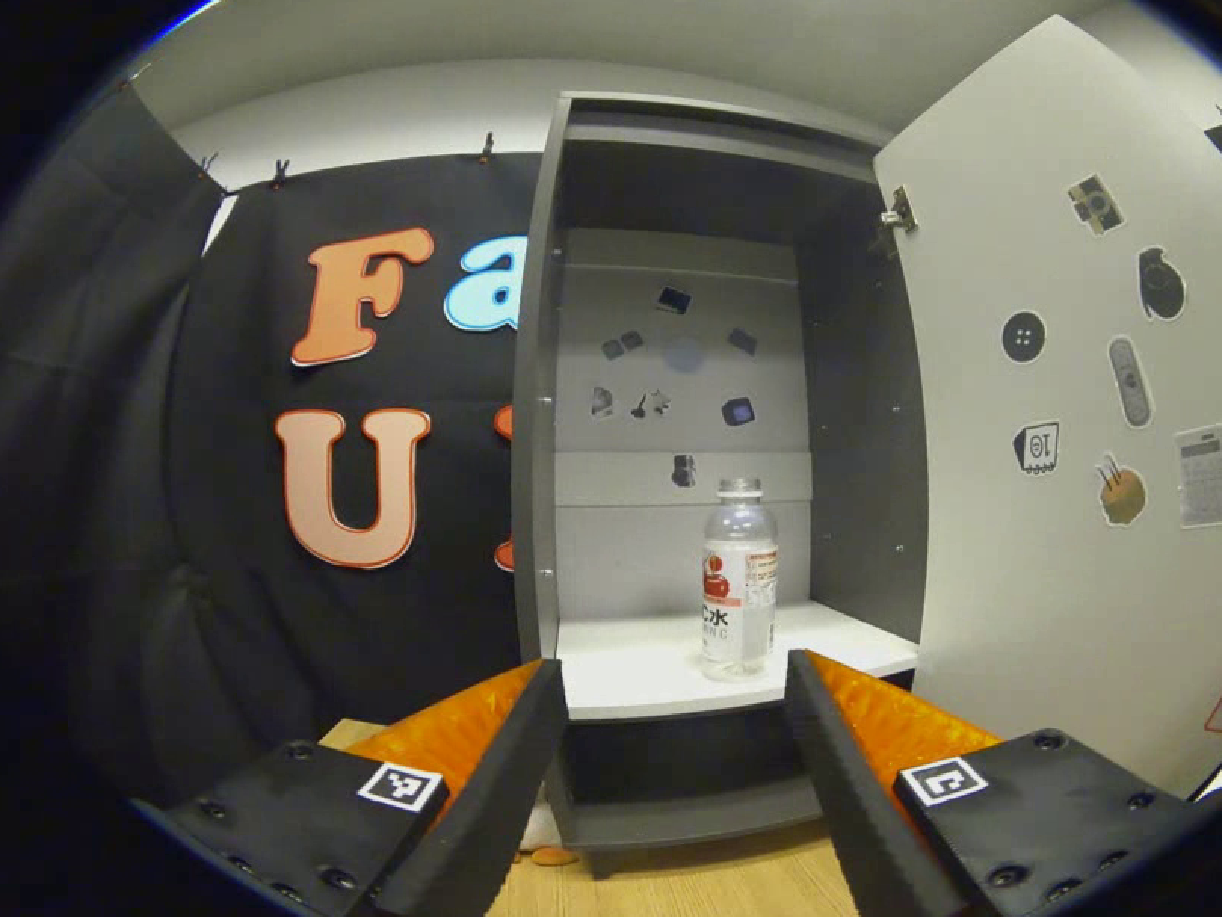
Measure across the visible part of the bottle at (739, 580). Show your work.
Real size: about 6.3 cm
Edges: (701, 580), (777, 580)
Apparent size = 777 - 701 = 76 px
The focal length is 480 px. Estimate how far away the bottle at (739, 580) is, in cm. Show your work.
Depth = focal length * real size / apparent size = 480 * 6.3 / 76 = 39.8 cm
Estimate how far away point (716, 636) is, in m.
0.38
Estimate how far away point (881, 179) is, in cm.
42.8
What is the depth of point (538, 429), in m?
0.35
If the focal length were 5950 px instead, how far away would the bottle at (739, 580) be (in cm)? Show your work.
Depth = focal length * real size / apparent size = 5950 * 6.3 / 76 = 493.2 cm
